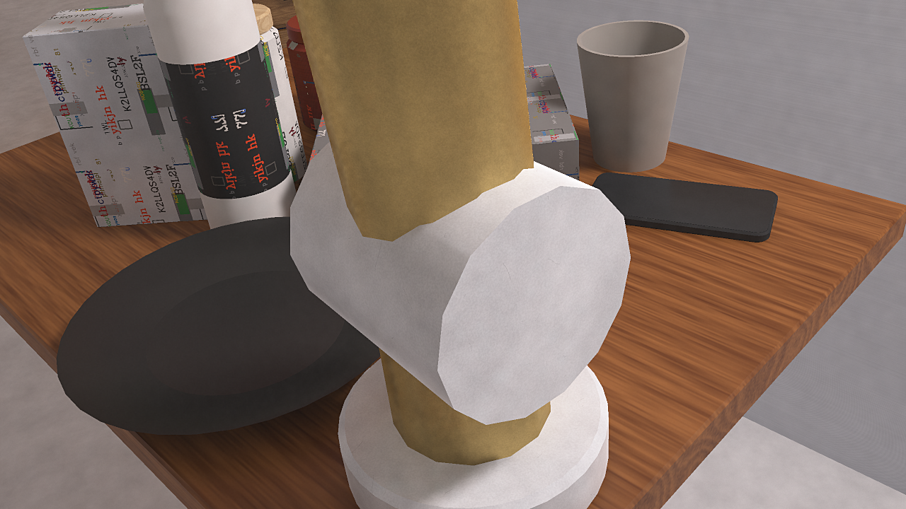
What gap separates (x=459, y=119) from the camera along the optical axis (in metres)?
0.289

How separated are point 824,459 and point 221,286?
96.9cm

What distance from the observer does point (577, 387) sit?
42.6 centimetres

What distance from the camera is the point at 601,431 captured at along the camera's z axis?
40.0 cm

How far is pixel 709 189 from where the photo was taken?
0.637 metres

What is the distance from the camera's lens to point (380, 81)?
0.280 meters

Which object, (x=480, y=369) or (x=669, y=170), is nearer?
(x=480, y=369)

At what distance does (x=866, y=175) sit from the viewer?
37.57 inches

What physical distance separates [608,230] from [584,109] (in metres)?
0.911

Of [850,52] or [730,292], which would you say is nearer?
[730,292]

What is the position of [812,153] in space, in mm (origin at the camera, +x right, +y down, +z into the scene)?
(440, -124, 989)

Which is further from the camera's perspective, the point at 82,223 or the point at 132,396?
the point at 82,223

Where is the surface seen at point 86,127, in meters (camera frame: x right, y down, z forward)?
(-0.294, -0.102, 0.648)

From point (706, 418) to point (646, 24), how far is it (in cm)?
37.7

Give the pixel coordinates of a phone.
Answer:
(691,206)

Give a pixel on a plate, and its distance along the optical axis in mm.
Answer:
[208,337], 545 mm

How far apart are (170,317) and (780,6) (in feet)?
2.497

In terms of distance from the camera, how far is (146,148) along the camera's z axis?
2.153ft

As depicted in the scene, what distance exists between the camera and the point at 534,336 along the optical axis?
0.335 metres
